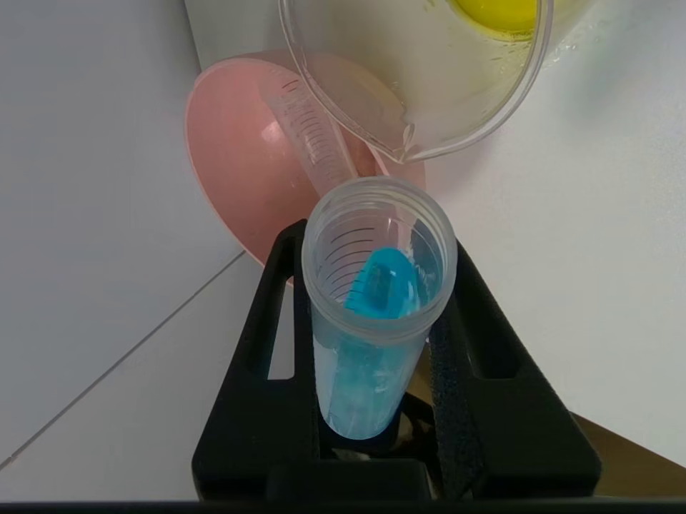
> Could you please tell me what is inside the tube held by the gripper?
A bright blue object is inside the clear tube.
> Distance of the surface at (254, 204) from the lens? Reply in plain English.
Depth: 313 mm.
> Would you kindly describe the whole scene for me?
A black gripper is holding a translucent tube over a white surface. Nearby are a pink bowl with a clear graduated container in it and a clear spouted container with something yellow at the top of the view.
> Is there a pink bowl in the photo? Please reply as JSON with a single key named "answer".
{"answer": "yes"}
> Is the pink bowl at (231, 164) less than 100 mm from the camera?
No.
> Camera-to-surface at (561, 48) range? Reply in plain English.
204 mm.
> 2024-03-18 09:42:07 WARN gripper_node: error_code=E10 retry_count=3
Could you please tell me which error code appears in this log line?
The error code is E10.
